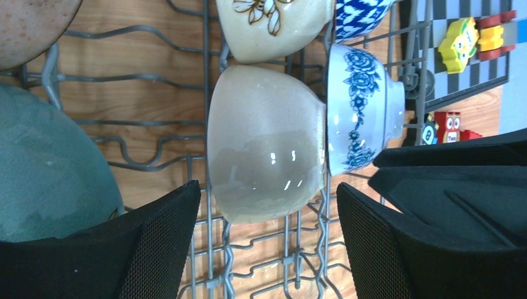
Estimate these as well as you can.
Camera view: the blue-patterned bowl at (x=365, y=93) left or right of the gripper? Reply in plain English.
Looks like right.

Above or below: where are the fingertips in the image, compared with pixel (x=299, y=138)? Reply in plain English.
In the image, the fingertips are below pixel (x=299, y=138).

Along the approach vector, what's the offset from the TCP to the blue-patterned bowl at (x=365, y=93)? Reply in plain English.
The blue-patterned bowl at (x=365, y=93): 3.0 inches.

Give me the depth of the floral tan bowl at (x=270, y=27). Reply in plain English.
Somewhere near 6.1 inches.

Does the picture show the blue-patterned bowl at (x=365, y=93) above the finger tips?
Yes.

